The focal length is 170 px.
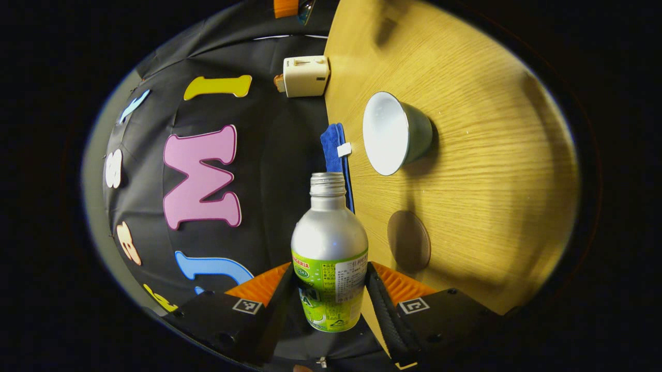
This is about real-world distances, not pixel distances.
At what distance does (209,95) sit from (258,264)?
64.2cm

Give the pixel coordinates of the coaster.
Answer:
(409, 241)

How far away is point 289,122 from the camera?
0.465m

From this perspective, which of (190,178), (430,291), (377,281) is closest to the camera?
(430,291)

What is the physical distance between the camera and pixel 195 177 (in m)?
0.358

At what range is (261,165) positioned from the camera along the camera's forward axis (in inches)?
16.73

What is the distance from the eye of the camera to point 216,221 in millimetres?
376

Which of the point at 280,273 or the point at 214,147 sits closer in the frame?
the point at 280,273

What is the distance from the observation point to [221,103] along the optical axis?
376 millimetres

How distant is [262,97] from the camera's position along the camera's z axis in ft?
1.418

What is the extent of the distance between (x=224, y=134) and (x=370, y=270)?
1.639ft

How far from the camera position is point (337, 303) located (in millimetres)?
104

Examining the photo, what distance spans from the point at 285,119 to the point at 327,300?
51.7 cm

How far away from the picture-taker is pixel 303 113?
0.478 metres

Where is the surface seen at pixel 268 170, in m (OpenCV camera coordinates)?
(-0.173, -0.058, 0.433)

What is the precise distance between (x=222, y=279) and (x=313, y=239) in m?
0.505

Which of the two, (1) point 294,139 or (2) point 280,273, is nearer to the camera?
(2) point 280,273

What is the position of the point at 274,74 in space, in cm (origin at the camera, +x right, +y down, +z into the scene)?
(-20.7, -47.5, 43.8)
